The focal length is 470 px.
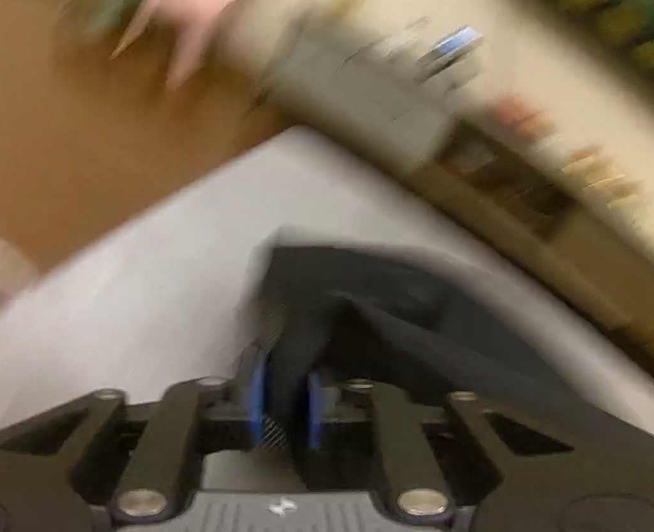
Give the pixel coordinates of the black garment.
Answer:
[381,304]

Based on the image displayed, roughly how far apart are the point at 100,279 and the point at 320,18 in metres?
1.35

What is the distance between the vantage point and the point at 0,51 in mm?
1274

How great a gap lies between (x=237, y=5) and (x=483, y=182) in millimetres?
1221

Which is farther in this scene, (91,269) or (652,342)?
(652,342)

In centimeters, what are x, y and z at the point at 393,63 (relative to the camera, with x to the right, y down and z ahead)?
(20.7, -60.3, 133.3)

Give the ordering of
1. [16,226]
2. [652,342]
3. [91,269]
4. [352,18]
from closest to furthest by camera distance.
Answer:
[91,269] < [16,226] < [652,342] < [352,18]

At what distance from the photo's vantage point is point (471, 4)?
144.6 cm

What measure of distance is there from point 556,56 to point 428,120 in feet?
1.92

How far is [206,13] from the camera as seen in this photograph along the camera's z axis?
156.1cm

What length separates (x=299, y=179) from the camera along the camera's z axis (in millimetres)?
446

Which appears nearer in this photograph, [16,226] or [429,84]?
[16,226]

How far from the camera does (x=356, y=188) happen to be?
1.598 feet

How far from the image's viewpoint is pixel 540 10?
129.6cm

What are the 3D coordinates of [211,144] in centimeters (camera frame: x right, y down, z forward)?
(-34.7, -36.8, 138.9)

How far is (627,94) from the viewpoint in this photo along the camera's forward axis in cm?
137.1

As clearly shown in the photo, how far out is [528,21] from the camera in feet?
4.59

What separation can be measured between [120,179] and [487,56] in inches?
50.49
